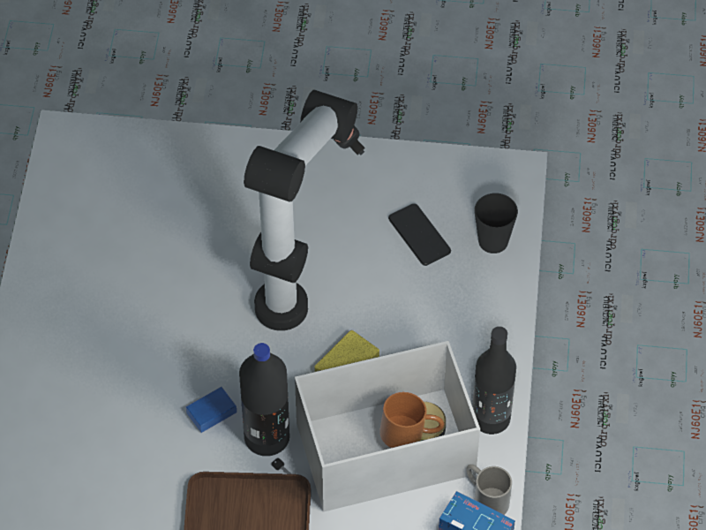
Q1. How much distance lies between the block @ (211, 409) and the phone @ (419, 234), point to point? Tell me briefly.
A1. Straight line: 0.59 metres.

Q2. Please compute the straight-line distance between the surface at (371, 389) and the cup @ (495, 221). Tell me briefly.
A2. roughly 0.50 metres

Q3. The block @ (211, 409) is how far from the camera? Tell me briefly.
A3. It's 4.37 metres away.

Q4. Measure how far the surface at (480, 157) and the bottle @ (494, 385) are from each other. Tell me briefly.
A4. The distance is about 0.69 metres.

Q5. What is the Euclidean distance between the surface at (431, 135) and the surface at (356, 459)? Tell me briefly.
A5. 1.72 metres

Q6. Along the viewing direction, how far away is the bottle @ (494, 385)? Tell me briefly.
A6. Approximately 4.22 metres.

